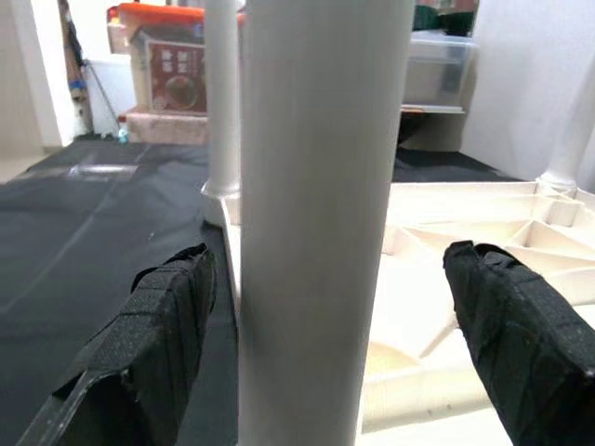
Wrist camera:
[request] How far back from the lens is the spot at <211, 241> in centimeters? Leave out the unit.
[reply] 38.4
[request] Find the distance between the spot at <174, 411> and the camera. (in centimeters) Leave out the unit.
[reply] 7.3
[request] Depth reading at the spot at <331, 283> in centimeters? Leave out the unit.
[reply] 8.9
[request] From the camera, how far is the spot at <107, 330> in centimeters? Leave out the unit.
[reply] 6.5
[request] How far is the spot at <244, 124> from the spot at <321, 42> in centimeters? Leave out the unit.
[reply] 2.5
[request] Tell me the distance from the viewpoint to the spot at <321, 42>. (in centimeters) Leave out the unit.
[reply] 7.4
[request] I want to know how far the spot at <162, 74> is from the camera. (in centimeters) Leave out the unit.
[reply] 106.7
